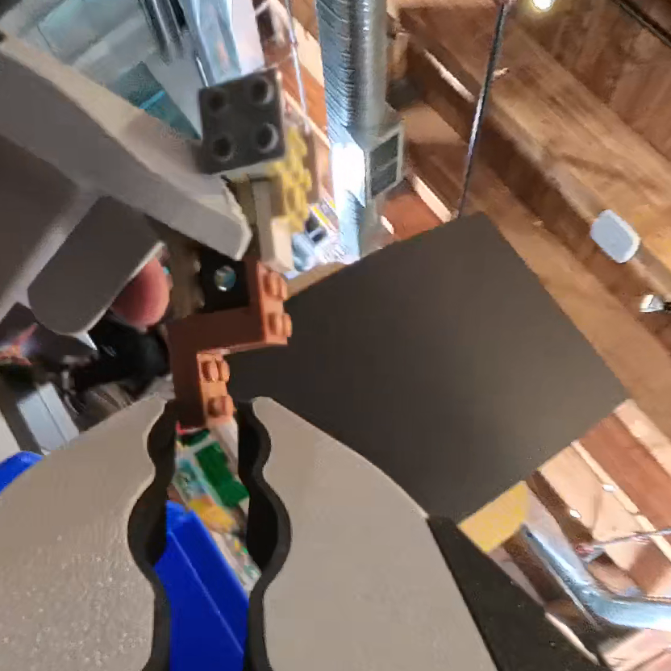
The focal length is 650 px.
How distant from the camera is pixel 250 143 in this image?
0.126 metres

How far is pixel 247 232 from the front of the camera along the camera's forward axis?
0.434ft

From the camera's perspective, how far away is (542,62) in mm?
4176

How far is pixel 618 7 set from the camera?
11.892 ft

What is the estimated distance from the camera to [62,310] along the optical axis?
17.5 cm

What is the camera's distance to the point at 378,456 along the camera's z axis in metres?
0.656

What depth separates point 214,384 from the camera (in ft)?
0.465
